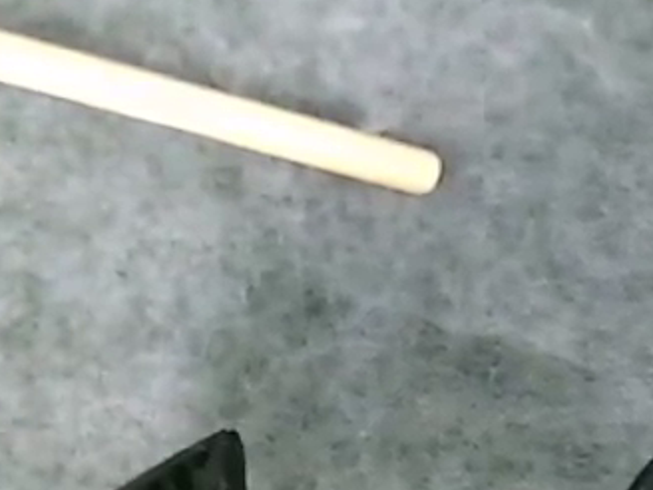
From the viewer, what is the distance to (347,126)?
12.1cm

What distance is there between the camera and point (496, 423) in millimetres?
125

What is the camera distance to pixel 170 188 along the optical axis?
0.121 metres

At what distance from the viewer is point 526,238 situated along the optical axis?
0.123m

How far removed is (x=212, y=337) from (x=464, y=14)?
5.4cm

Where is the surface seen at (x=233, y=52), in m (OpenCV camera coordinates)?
(-0.012, -0.025, 0.119)

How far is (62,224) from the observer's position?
0.120 meters

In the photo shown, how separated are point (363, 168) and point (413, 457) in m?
0.041

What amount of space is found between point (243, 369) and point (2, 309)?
0.034m

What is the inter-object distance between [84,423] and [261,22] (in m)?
0.059

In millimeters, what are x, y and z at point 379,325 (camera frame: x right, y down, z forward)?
(7, 11, 123)

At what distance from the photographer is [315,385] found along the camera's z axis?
124 mm

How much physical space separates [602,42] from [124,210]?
0.220 ft

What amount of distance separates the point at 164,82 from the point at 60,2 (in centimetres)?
1.7

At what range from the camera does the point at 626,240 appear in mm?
124

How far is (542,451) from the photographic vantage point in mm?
126

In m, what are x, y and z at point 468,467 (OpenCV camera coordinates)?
(0.020, 0.032, 0.126)

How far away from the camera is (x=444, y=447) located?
0.411ft
